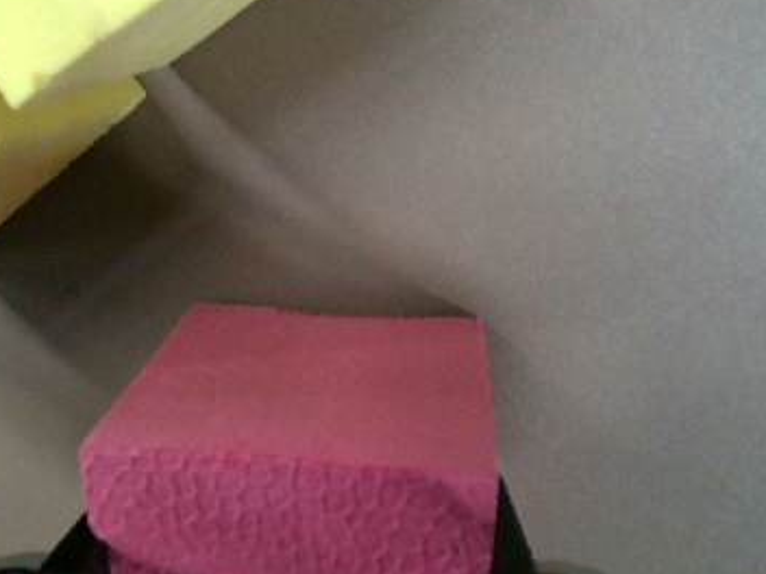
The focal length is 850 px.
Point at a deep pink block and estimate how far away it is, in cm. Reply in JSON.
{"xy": [294, 481], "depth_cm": 11.7}
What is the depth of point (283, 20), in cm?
16.1
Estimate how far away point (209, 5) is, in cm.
13.2
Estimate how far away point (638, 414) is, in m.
0.175
